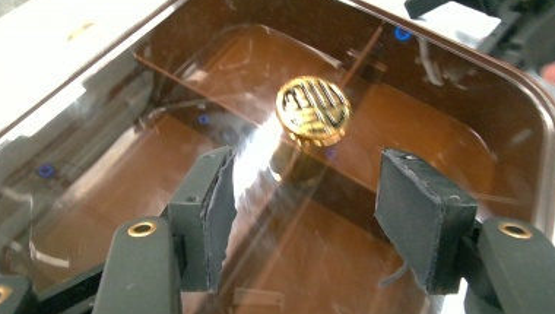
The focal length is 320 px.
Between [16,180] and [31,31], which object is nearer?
[16,180]

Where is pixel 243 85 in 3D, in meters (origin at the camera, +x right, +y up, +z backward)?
(-0.028, 0.058, -0.257)

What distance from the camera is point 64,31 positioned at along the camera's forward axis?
27.7 centimetres

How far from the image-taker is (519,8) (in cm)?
23.1

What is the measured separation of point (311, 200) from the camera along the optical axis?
0.21 metres

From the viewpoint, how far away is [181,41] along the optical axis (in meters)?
0.24

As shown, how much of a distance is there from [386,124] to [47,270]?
0.805 feet

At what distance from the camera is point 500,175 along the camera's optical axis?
8.59 inches

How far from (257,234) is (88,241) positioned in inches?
4.00

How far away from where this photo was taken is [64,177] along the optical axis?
20.1 cm

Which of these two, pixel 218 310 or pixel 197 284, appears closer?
pixel 197 284

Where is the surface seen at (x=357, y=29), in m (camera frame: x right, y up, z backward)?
(0.063, 0.100, -0.248)

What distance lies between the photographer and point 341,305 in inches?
7.25

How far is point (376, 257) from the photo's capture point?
19.8 centimetres

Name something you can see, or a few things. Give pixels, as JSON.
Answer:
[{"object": "gold knob", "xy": [311, 110]}, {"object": "glass lid", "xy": [189, 161]}]

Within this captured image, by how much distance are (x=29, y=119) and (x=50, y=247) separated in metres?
0.08

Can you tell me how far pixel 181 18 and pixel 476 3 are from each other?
0.26m

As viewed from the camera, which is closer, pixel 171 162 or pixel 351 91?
pixel 171 162
